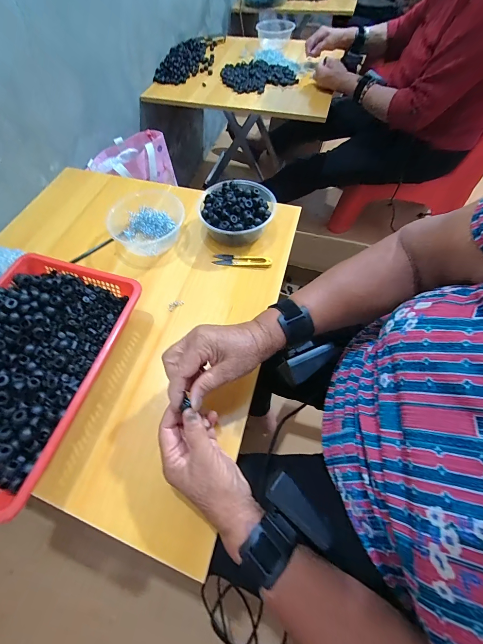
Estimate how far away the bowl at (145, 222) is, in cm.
54.8
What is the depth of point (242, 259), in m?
0.503
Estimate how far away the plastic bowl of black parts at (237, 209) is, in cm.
52.9
